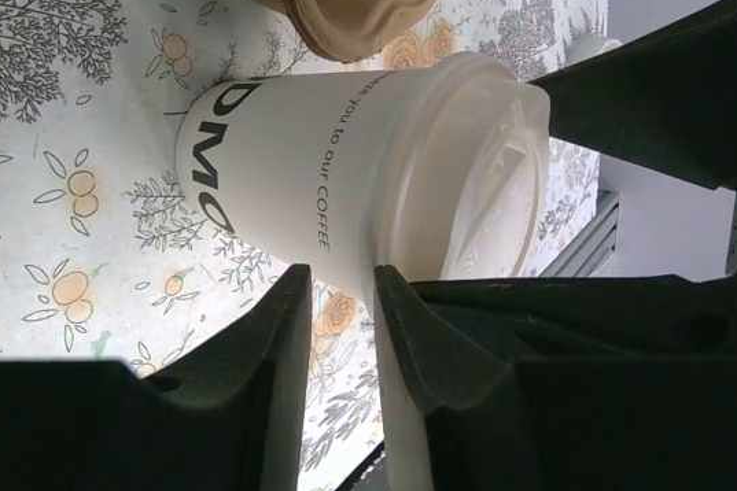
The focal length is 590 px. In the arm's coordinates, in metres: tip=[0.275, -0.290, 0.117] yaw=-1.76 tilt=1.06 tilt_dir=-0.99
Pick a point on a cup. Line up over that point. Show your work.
Cup: pixel (360, 168)
Going straight down, the gripper lands at: (344, 268)
Error right in the image ≈ 0.015 m
Error up in the image ≈ 0.022 m
Image right, in the arm's axes = (cos(yaw), sin(yaw)) = (cos(-1.76), sin(-1.76)) = (-0.188, -0.982)
Image up, in the arm's axes = (-sin(yaw), cos(yaw)) = (0.982, -0.188)
Move = error right · image right + error up · image up = 0.015 · (-0.188, -0.982) + 0.022 · (0.982, -0.188) = (0.019, -0.019) m
Goal = tip + move = (0.275, -0.290) + (0.019, -0.019) = (0.294, -0.309) m
Length of the move = √(0.019² + (-0.019)²) = 0.027 m
Lined up before the move (within 0.02 m)? 0.027 ≥ 0.02, so no
